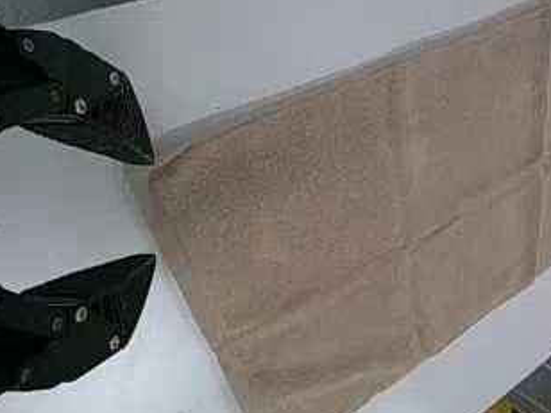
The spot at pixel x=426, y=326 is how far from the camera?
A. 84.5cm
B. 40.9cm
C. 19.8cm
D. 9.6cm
B. 40.9cm
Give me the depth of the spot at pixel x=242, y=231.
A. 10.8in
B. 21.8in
A. 10.8in
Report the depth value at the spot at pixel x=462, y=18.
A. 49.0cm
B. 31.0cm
B. 31.0cm
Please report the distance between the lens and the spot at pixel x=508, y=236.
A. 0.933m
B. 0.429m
B. 0.429m
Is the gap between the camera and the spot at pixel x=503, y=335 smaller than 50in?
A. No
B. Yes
B. Yes
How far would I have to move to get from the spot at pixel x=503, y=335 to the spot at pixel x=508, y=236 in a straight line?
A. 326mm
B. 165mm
B. 165mm
